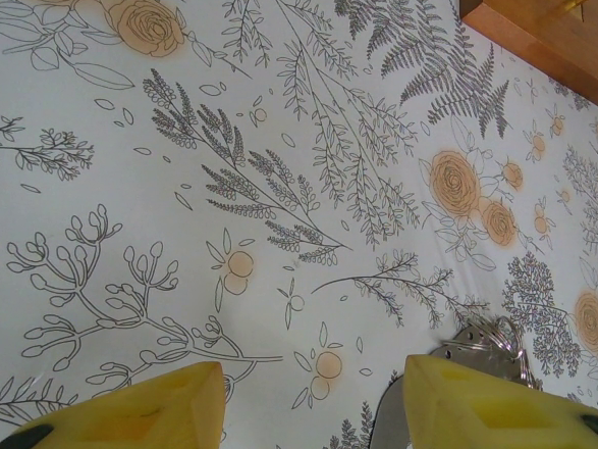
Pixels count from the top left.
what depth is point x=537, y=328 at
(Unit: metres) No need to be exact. 0.24 m
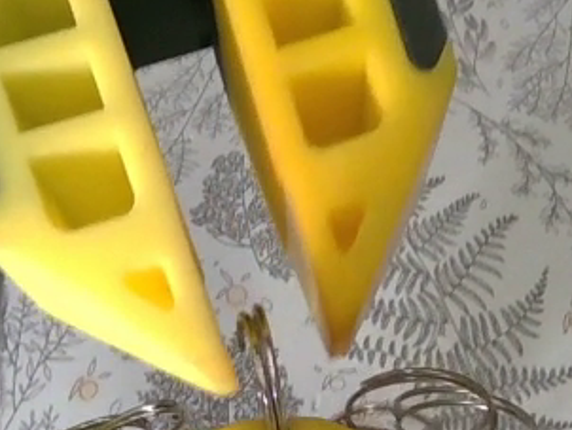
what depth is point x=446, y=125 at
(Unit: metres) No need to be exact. 0.37 m
